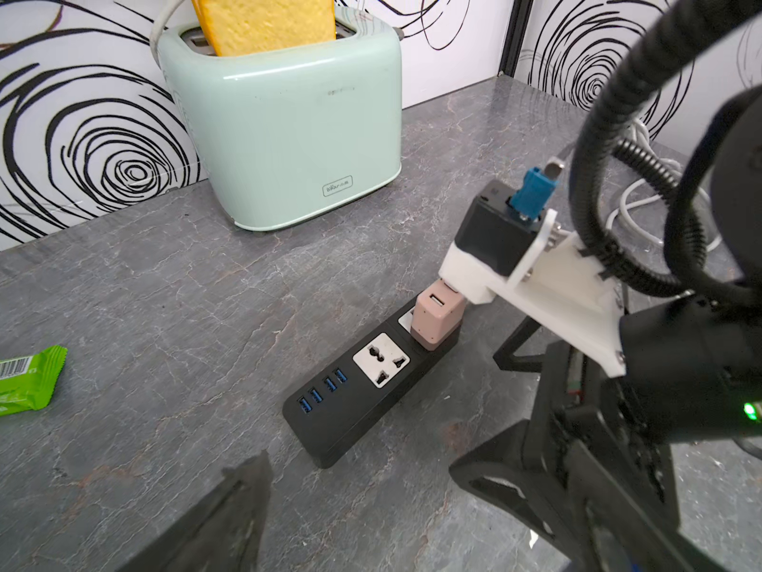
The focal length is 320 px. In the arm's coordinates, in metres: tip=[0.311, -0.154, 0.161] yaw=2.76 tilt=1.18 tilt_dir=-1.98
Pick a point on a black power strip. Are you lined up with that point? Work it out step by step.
Black power strip: pixel (337, 406)
Going straight down, the gripper lands at: (396, 531)
Error right in the picture: about -0.046 m
Error up in the picture: about 0.067 m
Picture right, in the arm's axes = (cos(yaw), sin(yaw)) = (cos(2.76), sin(2.76)) = (-0.928, 0.372)
Picture up, in the arm's axes = (-sin(yaw), cos(yaw)) = (-0.372, -0.928)
Move = error right * picture right + error up * picture up = -0.046 * (-0.928, 0.372) + 0.067 * (-0.372, -0.928) = (0.018, -0.079) m
New position = tip + move = (0.311, -0.154) + (0.018, -0.079) = (0.329, -0.233) m
Distance to move = sqrt(0.018^2 + (-0.079)^2) = 0.081 m
Lined up (within 0.02 m)? 0.081 >= 0.02, so no
